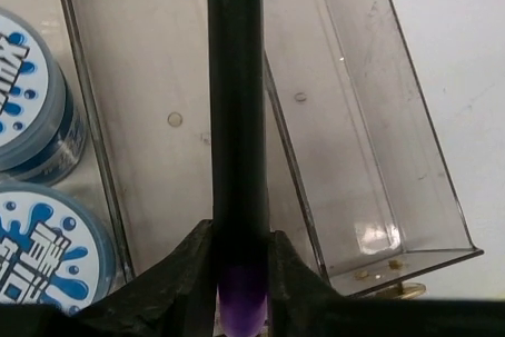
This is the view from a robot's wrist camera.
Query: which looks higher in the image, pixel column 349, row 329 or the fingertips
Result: The fingertips.
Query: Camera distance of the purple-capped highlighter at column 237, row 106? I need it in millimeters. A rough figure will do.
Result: 117
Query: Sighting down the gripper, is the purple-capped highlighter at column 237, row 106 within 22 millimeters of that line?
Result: No.
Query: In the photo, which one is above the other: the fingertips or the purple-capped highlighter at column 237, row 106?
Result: The purple-capped highlighter at column 237, row 106.
